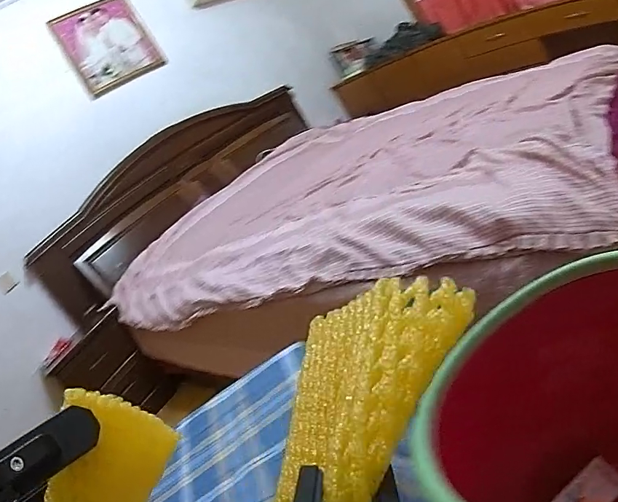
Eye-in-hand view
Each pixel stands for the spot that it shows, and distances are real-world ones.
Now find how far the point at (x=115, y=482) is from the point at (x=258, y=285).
0.96 meters
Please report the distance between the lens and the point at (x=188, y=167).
2.59 meters
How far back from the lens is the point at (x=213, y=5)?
2.92 meters
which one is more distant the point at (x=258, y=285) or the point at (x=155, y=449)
the point at (x=258, y=285)
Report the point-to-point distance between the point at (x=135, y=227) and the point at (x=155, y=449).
2.30 meters
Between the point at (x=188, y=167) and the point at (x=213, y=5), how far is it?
1.38 meters
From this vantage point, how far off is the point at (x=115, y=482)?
0.15 meters
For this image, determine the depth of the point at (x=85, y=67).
2.29 meters
